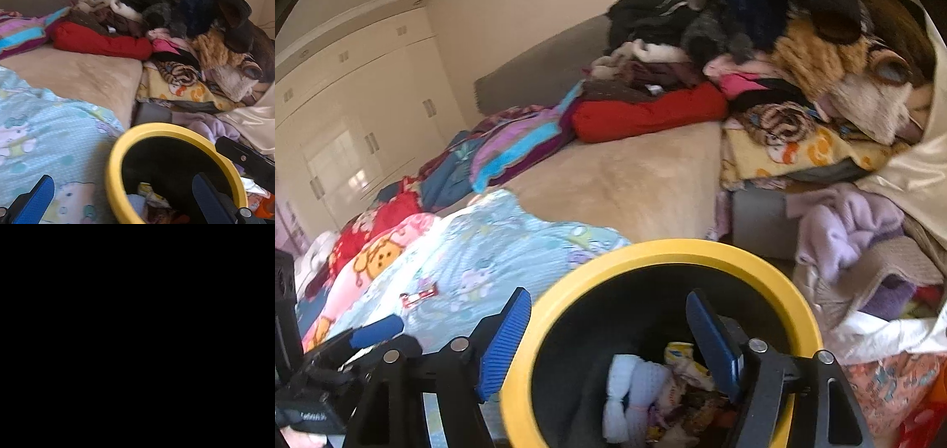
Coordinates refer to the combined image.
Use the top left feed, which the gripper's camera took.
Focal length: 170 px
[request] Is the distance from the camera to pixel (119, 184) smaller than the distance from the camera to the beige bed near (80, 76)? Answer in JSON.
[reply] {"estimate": true}
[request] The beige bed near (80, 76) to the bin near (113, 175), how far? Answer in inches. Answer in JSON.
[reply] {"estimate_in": 15.7}
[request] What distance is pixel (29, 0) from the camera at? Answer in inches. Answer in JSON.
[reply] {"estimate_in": 43.0}
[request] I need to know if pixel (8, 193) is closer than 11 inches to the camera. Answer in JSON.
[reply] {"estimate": true}
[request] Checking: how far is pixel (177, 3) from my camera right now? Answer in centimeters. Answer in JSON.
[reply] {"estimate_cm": 82.4}
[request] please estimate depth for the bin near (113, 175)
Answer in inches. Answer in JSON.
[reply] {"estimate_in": 8.4}
